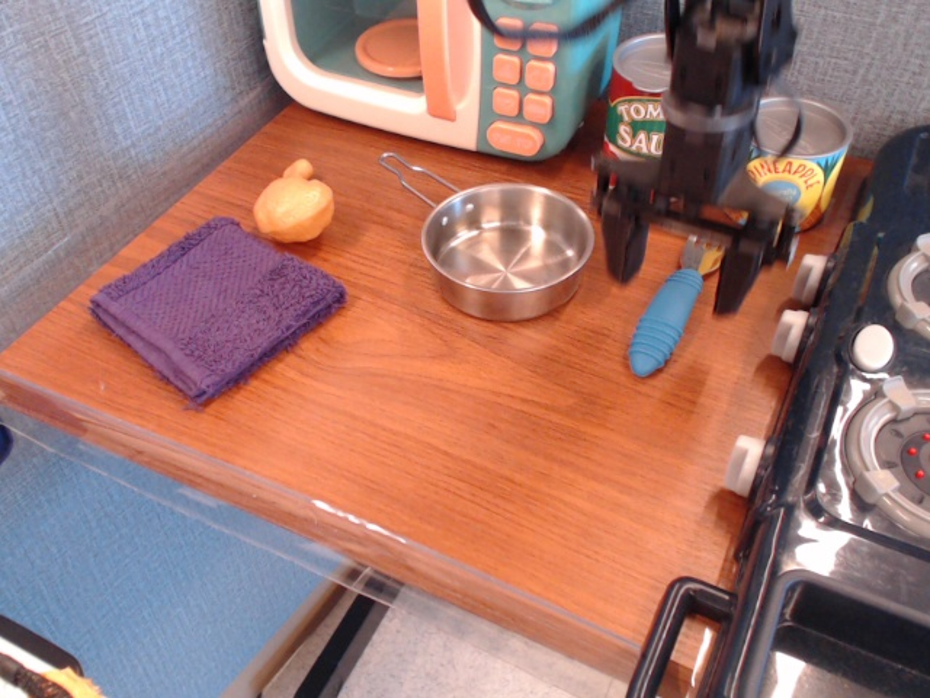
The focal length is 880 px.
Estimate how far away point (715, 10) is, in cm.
36.8
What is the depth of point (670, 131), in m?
0.39
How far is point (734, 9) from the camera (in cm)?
36.8
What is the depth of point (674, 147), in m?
0.40
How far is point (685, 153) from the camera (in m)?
0.40
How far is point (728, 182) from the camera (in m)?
0.41
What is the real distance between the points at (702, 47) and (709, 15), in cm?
1.7
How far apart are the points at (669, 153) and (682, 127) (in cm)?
2.3
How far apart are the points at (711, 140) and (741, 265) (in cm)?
6.3
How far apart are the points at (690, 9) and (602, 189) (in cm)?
9.7
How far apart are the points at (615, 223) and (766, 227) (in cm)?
7.2
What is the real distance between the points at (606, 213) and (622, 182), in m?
0.02
